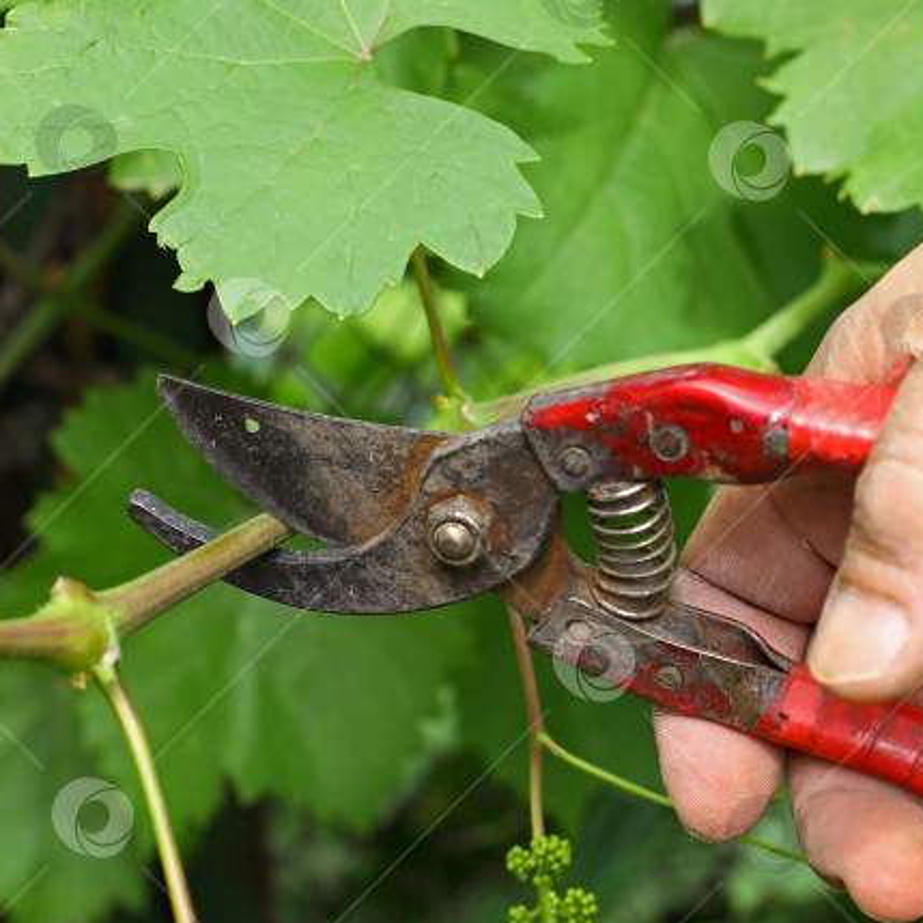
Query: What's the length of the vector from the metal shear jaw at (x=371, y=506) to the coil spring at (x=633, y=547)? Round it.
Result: about 0.04 m
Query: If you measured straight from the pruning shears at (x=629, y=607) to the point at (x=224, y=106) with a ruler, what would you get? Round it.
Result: about 0.11 m
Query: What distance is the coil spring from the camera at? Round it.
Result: about 0.39 m
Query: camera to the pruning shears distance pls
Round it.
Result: about 0.40 m
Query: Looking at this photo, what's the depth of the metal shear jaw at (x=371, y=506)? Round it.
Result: about 0.39 m
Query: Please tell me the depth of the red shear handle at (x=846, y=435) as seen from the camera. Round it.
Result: about 0.37 m
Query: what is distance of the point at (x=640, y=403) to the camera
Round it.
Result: about 0.38 m
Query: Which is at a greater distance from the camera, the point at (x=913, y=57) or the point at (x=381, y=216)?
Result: the point at (x=913, y=57)
